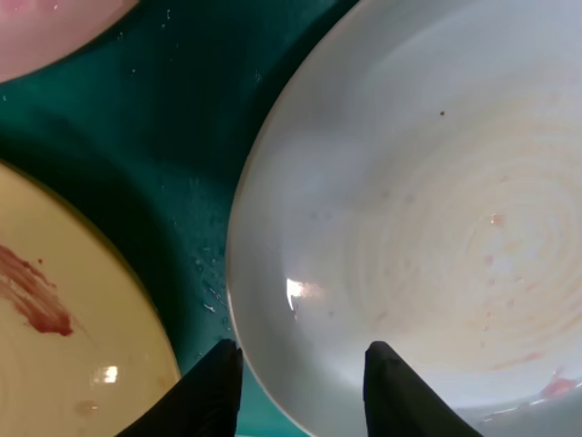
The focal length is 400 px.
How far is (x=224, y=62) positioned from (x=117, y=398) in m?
0.119

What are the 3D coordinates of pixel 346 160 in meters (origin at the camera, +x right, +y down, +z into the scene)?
(0.016, -0.017, 0.115)

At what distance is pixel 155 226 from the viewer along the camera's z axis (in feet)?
0.409

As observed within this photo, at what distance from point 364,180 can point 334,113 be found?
0.073 feet

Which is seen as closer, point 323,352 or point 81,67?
point 81,67

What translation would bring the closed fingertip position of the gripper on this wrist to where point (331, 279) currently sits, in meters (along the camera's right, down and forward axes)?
(0.011, -0.014, 0.036)

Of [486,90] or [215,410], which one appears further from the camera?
[486,90]

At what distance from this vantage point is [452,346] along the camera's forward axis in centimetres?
14.6

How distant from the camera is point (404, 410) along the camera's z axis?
0.063 m

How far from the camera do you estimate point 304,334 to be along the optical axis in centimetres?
13.8

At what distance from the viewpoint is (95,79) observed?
10.7cm

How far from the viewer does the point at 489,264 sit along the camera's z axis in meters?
0.132

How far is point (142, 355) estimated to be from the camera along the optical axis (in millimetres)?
134

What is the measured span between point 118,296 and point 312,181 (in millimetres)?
70

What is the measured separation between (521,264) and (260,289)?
0.090 m

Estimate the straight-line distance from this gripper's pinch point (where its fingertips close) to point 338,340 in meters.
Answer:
0.050

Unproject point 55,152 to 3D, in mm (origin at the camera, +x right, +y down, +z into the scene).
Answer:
(-67, -19, 114)

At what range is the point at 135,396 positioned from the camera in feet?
0.460

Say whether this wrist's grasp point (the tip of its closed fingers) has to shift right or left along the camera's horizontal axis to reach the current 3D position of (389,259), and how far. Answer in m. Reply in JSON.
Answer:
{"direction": "right", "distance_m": 0.031}

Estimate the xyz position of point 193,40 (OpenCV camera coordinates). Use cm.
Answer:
(-2.6, -4.7, 10.4)

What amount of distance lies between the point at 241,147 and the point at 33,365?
10.3cm

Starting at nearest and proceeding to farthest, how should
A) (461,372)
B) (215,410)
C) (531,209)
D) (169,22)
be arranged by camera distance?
(215,410), (169,22), (531,209), (461,372)

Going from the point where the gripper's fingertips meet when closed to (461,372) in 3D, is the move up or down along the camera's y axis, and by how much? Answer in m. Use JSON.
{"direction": "down", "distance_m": 0.026}

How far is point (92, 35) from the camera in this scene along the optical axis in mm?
85

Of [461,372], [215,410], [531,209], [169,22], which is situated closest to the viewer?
[215,410]

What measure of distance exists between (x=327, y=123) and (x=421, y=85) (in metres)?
0.028

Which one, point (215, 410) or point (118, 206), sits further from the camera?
point (118, 206)
